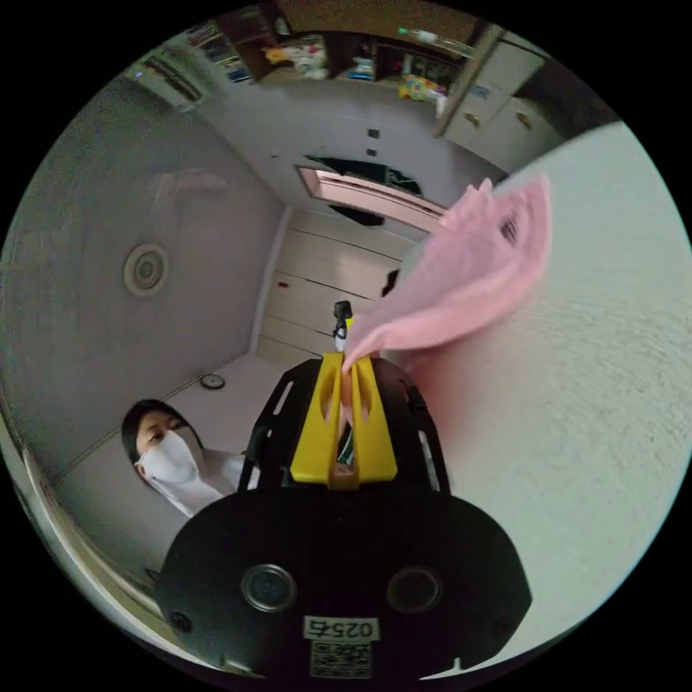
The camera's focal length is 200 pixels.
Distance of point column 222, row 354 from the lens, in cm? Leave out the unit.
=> 260.3
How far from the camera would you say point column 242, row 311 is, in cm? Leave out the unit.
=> 277.0
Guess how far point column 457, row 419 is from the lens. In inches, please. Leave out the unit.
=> 6.3
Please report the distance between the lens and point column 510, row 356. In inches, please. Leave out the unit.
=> 4.8
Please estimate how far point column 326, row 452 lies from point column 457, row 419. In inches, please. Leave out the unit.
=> 5.7
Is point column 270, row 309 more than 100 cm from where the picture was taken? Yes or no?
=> yes
